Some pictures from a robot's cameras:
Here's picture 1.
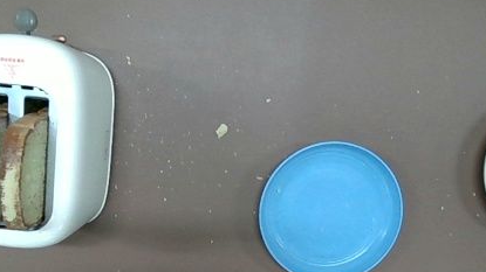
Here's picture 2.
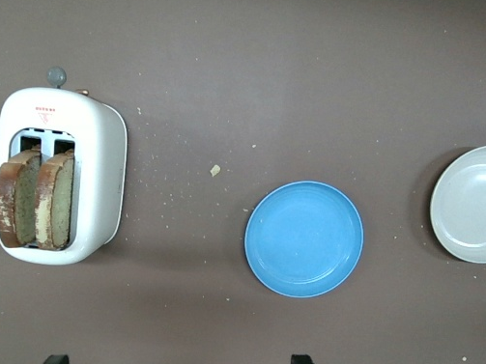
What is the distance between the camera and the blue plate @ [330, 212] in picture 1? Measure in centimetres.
63.8

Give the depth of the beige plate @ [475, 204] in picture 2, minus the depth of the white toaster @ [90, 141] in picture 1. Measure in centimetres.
12.2

